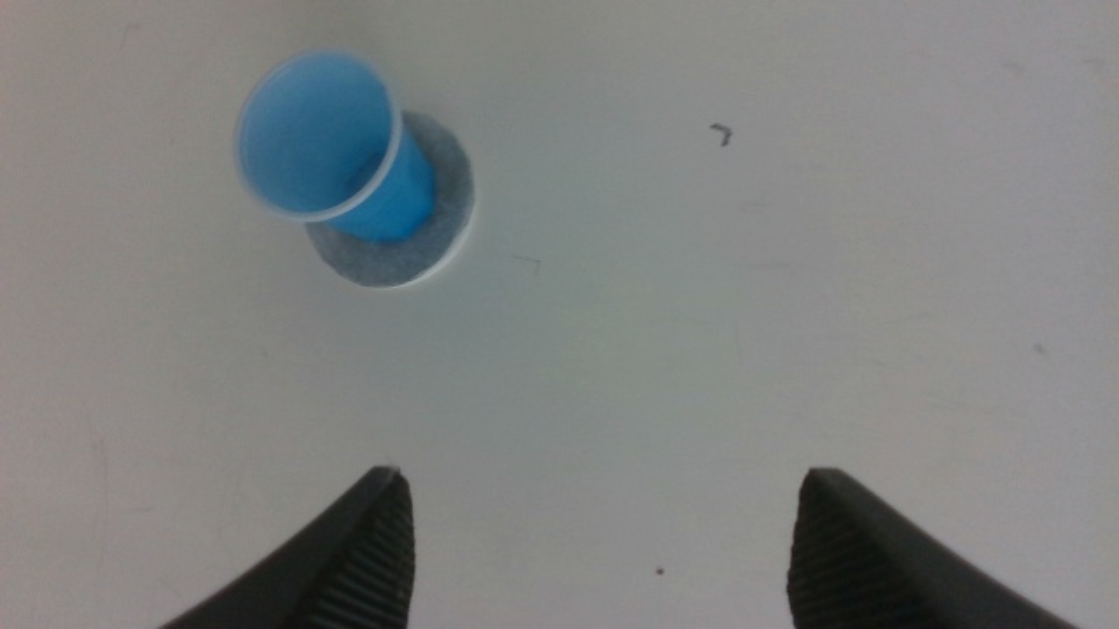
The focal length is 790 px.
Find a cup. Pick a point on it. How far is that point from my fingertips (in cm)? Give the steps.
Where the fingertips would meet: pixel (603, 523), depth: about 11.9 cm
Cup: pixel (336, 168), depth: about 37.2 cm
Ahead = object depth - fingertip depth = 37.2 - 11.9 = 25.3 cm
Right of the fingertips: about -11.1 cm
Down from the fingertips: about -9.9 cm
Straight-line distance = sqrt(ahead^2 + right^2 + down^2) = sqrt(25.3^2 + (-11.1)^2 + (-9.9)^2) = 29.3 cm
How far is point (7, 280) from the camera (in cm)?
44.1
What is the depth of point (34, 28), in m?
0.468
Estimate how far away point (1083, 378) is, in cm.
33.6
